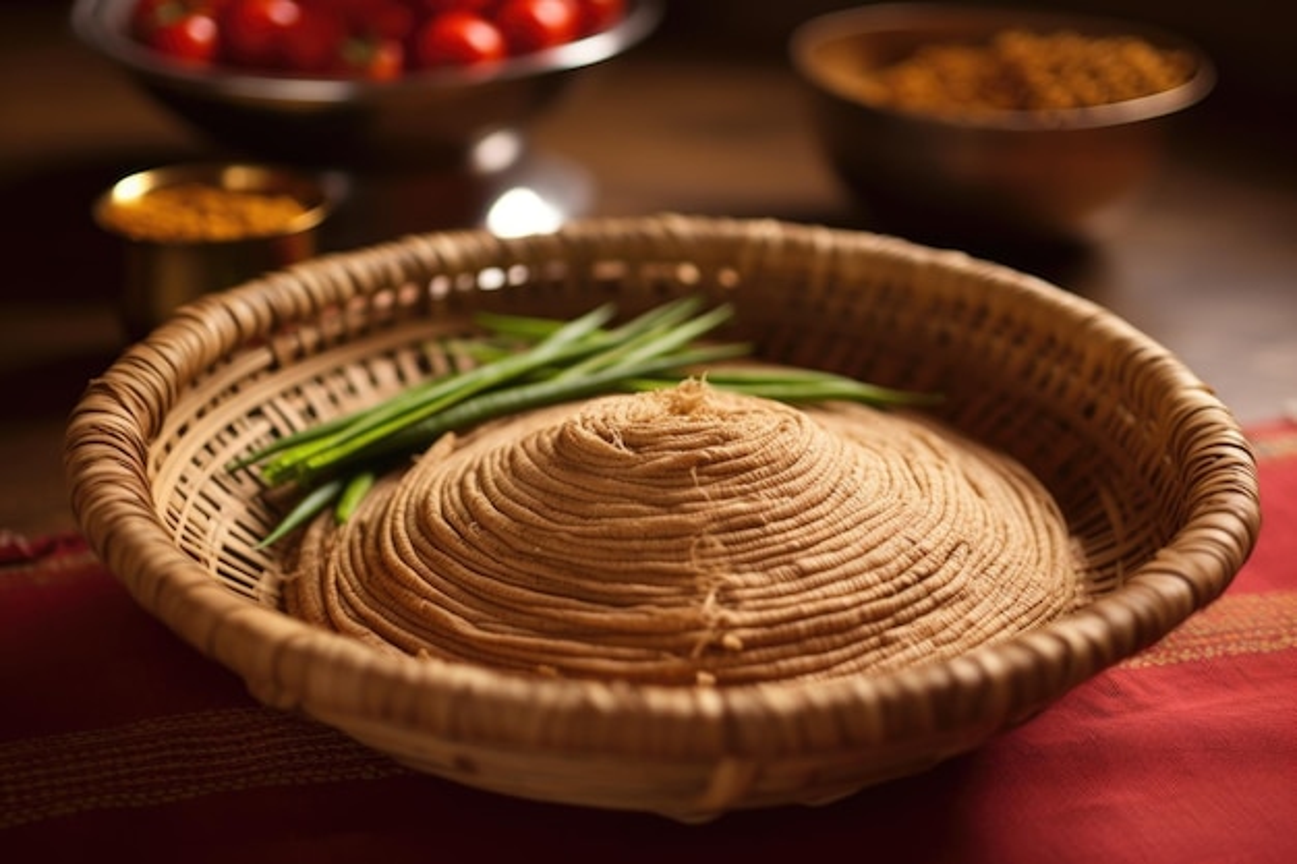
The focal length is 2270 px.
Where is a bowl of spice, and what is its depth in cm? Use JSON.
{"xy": [208, 231], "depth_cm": 75.6}
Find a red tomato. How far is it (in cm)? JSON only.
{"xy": [458, 42], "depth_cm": 86.2}
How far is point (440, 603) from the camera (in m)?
0.542
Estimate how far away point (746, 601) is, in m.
0.528
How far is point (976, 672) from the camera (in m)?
0.476
